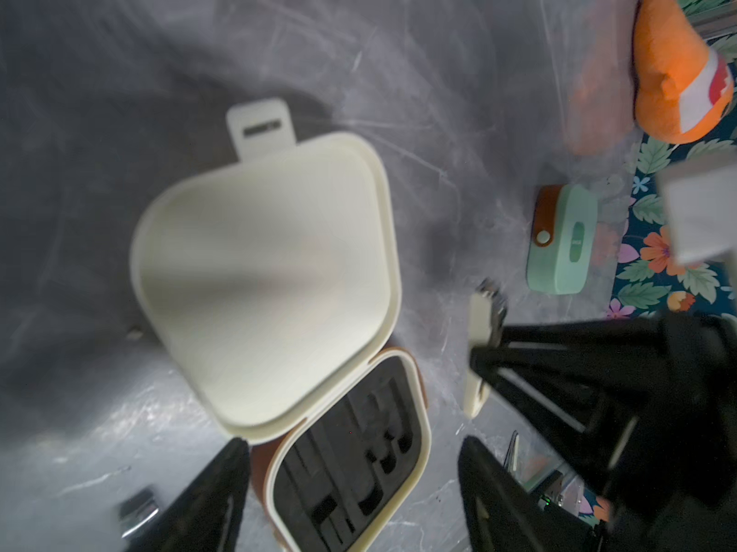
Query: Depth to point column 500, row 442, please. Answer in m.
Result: About 0.350 m
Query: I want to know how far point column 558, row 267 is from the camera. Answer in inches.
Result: About 12.4 in
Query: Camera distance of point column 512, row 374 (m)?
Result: About 0.165 m
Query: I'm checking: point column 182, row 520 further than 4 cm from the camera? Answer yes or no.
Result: Yes
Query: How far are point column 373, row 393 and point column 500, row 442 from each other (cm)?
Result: About 25.1 cm
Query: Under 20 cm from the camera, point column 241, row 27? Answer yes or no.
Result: Yes
